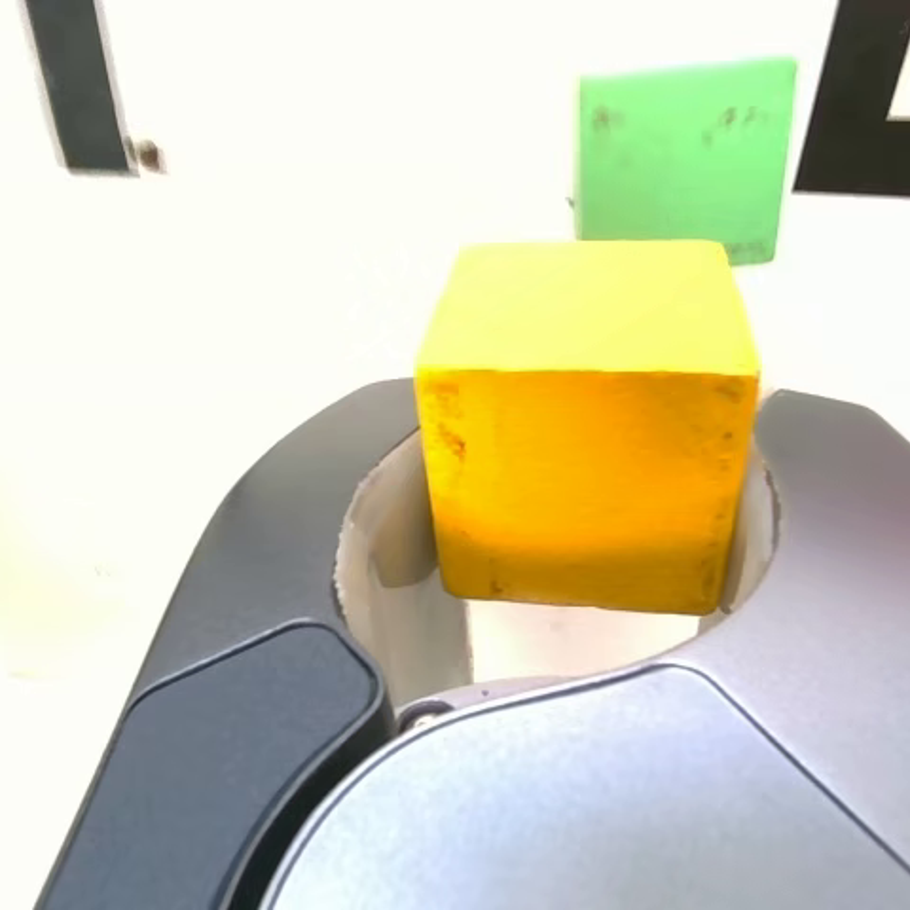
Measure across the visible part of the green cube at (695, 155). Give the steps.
True size ≈ 4.1 cm
Opposite edges: (575, 146), (787, 163)
Size in the image = √((787 - 575)² + (163 - 146)²) = 213 px
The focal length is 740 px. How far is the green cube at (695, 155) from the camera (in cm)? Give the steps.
Distance from the camera = focal length · true size / size in the image = 740 · 4.1 / 213 = 14.2 cm
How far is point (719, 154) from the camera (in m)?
0.143
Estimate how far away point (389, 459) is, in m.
0.095
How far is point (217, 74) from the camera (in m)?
0.181
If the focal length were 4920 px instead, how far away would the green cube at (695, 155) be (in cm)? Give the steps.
Distance from the camera = focal length · true size / size in the image = 4920 · 4.1 / 213 = 94.7 cm
